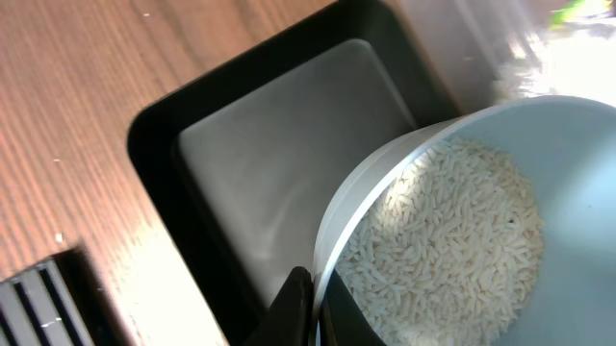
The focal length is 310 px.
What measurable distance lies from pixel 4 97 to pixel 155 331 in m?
0.212

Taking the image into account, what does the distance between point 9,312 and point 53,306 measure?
2.9 centimetres

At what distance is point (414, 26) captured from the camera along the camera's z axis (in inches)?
9.08

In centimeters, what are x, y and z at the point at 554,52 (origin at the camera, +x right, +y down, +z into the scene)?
(17.8, -8.9, 22.6)

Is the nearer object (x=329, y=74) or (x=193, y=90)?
(x=193, y=90)

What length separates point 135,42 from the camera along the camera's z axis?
9.28 inches

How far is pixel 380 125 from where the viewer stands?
228 millimetres

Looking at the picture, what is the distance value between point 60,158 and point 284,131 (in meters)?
0.172

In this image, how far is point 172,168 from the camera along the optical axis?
228mm

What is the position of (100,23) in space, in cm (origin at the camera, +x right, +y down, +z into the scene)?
(-16.1, -11.5, 23.7)

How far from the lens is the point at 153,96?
9.23 inches

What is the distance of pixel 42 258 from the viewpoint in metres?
0.232

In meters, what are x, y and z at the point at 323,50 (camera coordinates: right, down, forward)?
(0.009, -0.091, 0.230)

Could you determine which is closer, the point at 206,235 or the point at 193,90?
the point at 193,90

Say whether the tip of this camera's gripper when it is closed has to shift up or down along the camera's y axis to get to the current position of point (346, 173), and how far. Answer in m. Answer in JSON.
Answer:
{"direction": "up", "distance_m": 0.034}

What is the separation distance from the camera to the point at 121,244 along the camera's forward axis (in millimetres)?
231

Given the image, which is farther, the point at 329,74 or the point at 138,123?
the point at 329,74

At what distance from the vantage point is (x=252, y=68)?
208 millimetres

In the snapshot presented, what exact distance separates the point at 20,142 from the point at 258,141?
18.2 centimetres

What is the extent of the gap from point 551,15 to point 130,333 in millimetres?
390

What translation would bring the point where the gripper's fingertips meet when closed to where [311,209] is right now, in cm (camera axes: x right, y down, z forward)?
(0.1, -0.8, 13.2)

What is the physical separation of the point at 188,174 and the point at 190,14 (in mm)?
121

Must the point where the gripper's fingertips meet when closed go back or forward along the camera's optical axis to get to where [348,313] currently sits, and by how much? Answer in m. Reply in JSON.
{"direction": "back", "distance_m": 0.029}

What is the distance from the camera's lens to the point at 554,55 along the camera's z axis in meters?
0.225

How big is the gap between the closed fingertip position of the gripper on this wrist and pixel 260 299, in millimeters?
148
